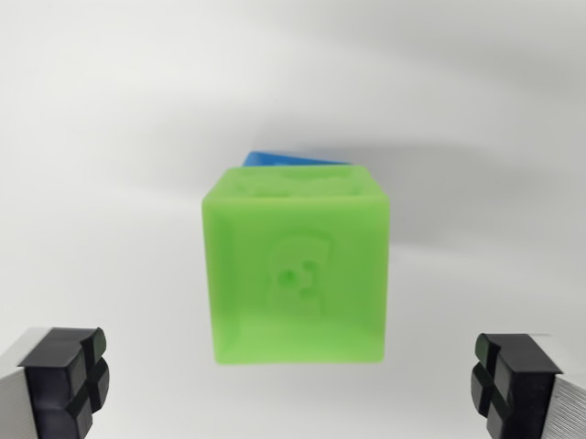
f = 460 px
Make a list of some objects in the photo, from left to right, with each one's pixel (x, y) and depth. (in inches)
- blue block: [254, 158]; 8.9 in
- green cube block: [297, 257]; 5.5 in

